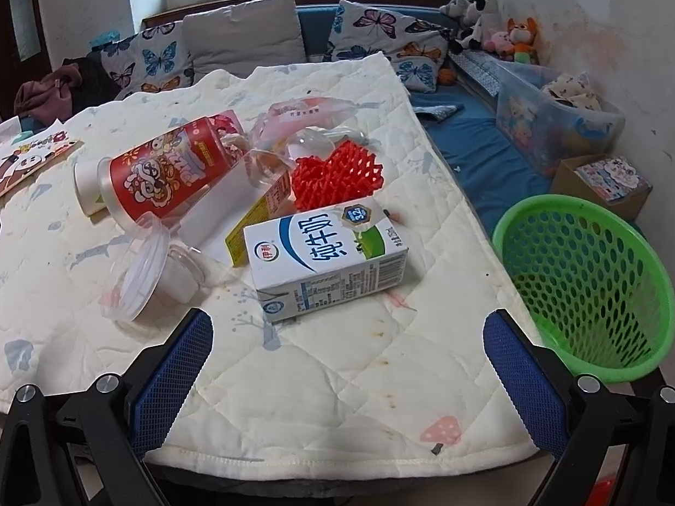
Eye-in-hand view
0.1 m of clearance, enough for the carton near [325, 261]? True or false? True
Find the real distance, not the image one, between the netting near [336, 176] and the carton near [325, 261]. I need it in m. 0.084
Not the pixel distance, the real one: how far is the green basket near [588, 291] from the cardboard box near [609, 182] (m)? 0.543
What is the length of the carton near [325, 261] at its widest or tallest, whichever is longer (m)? 0.106
